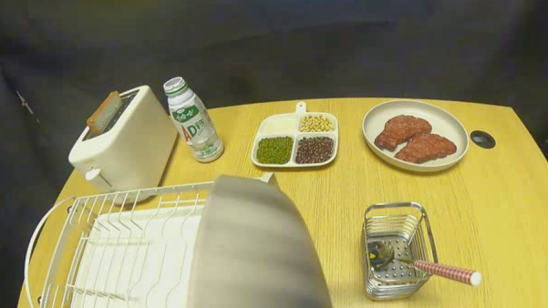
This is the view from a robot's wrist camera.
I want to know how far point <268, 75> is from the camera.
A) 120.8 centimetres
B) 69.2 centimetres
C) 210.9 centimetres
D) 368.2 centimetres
B)
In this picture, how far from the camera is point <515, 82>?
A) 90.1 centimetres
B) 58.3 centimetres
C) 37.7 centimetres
B)
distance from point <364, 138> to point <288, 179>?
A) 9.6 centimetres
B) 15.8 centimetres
B)
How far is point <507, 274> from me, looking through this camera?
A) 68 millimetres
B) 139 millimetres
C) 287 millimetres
C)
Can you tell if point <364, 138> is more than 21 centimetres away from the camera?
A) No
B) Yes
B)
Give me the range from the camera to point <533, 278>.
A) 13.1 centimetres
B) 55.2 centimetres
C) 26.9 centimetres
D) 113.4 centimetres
C)
